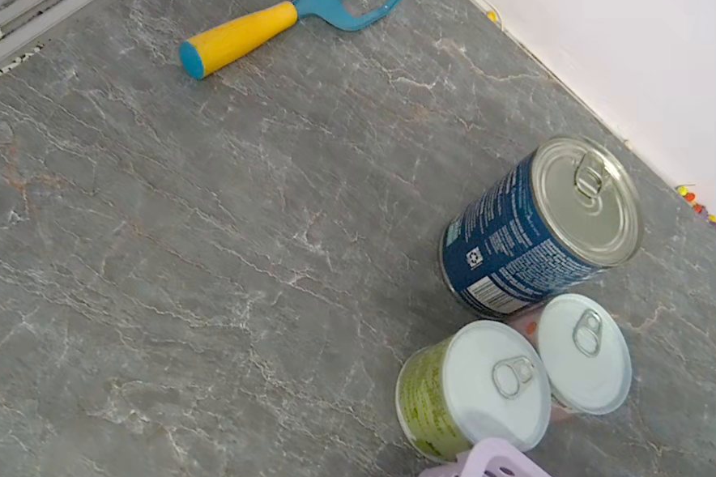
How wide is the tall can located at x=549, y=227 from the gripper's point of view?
approx. 0.077 meters
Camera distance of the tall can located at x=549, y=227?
approx. 0.318 meters
